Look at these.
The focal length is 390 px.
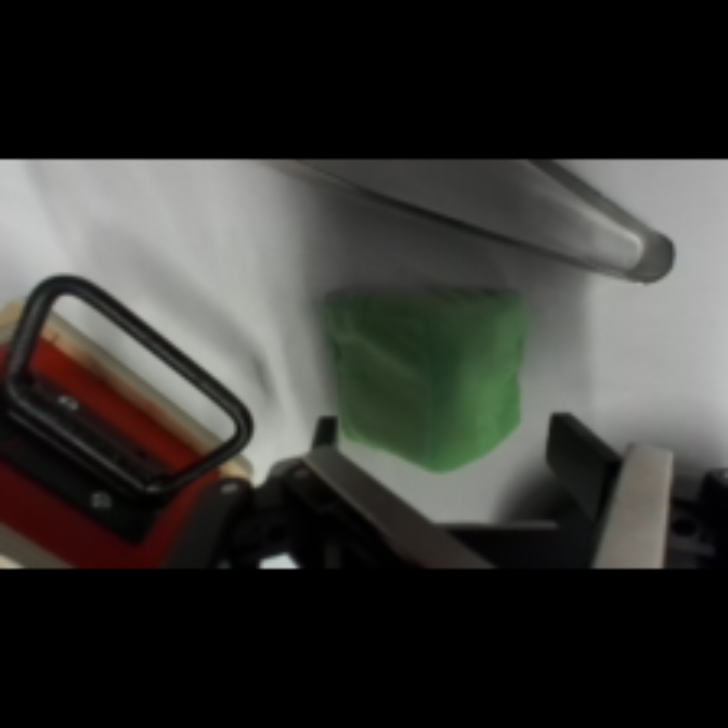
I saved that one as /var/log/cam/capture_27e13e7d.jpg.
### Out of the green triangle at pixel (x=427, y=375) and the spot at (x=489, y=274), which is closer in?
The closer one is the green triangle at pixel (x=427, y=375).

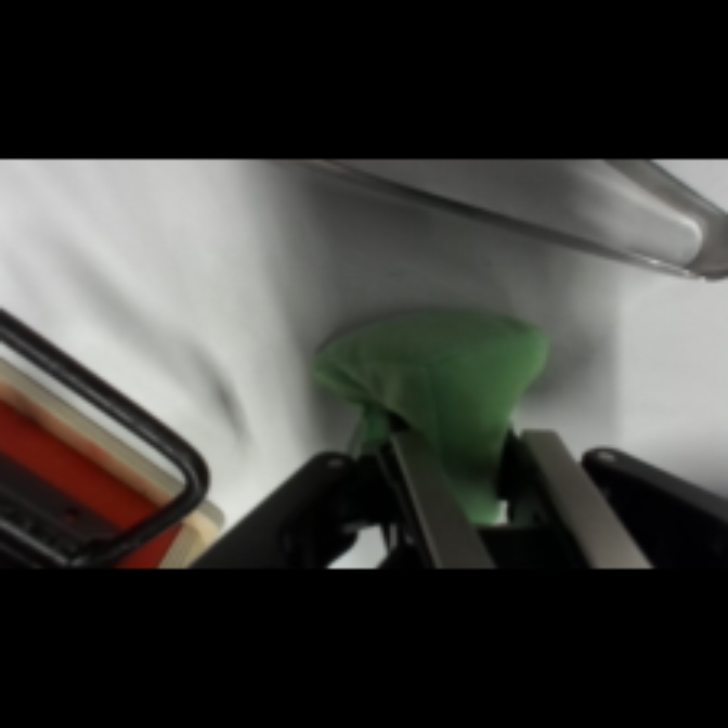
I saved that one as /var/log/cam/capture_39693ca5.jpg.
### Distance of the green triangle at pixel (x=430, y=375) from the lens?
That's 0.121 meters.

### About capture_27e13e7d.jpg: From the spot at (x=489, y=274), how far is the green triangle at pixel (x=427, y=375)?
0.065 meters

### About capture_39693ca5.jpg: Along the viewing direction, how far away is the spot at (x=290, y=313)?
Approximately 0.155 meters.

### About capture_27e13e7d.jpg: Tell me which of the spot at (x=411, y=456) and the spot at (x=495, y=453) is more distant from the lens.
The spot at (x=495, y=453) is farther.

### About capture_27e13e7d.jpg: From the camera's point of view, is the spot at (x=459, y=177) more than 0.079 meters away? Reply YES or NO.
YES

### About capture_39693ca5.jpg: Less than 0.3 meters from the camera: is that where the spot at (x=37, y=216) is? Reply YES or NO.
YES

